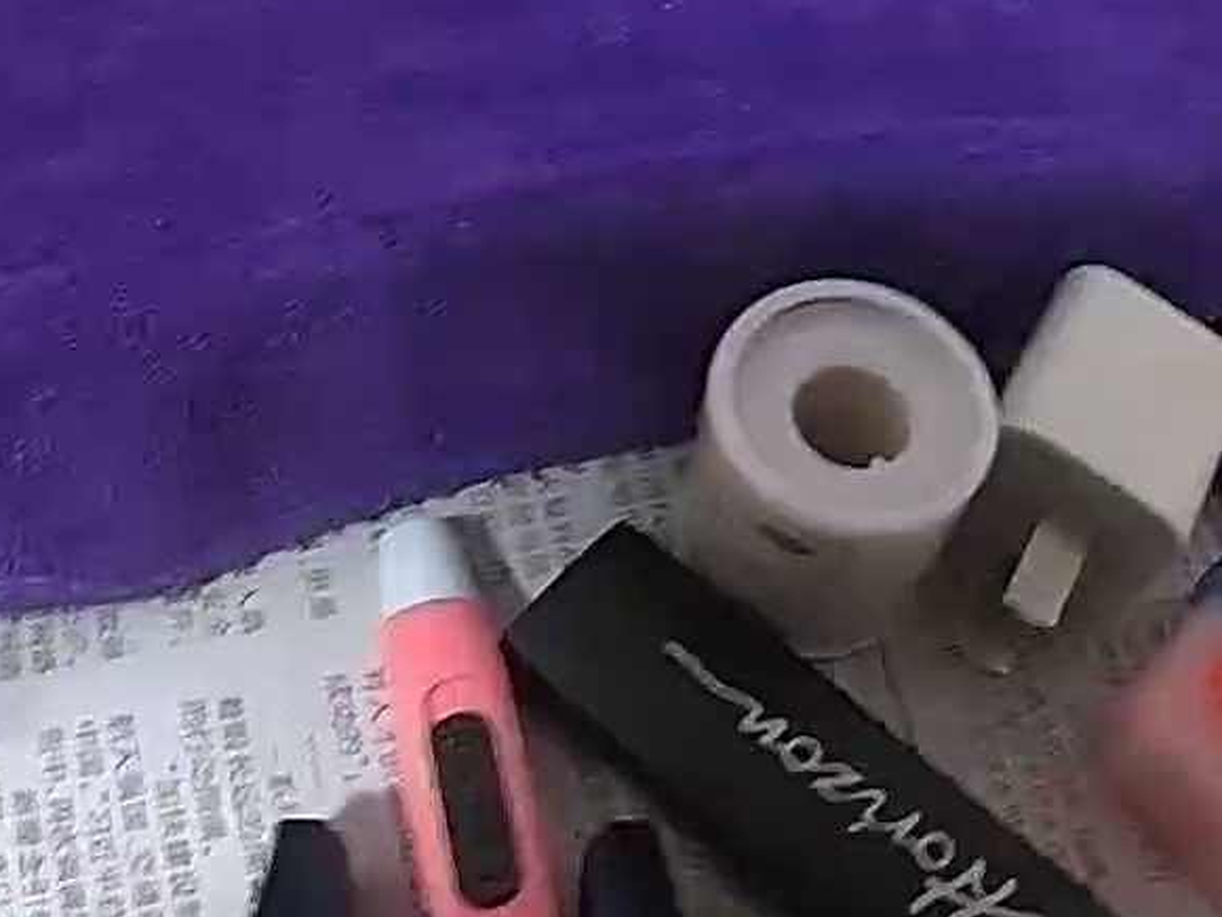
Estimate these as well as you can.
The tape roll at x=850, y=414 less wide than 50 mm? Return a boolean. True
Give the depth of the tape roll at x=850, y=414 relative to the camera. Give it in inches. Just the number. 4.9
